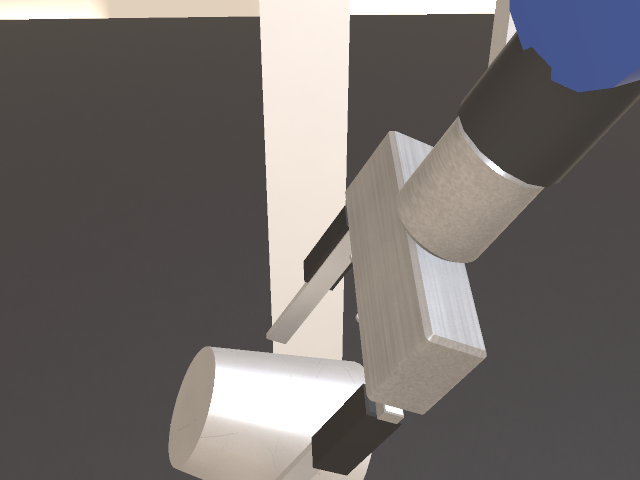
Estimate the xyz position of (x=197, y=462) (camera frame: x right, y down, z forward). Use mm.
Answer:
(-57, 104, 369)

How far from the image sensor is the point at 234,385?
0.37 metres

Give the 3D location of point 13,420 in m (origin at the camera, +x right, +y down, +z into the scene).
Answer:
(-0.678, 0.399, 1.752)

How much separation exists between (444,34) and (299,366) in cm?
378.9

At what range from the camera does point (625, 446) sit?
169.2 cm

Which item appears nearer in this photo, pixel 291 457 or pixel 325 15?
pixel 291 457

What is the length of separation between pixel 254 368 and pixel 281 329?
1.64 inches

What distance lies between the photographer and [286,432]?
371 mm

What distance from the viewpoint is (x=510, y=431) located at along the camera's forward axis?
1727mm

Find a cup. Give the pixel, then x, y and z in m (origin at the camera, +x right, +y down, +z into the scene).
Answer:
(256, 412), at (-0.030, 0.080, 0.369)

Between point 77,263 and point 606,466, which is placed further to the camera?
point 77,263

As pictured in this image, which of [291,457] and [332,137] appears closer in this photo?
[291,457]

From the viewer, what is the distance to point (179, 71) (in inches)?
139.13

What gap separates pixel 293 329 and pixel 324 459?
0.11 meters

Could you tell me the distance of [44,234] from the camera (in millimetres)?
2395

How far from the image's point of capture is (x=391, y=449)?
66.28 inches

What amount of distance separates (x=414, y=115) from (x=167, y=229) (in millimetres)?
1196

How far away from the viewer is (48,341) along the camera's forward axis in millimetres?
1978
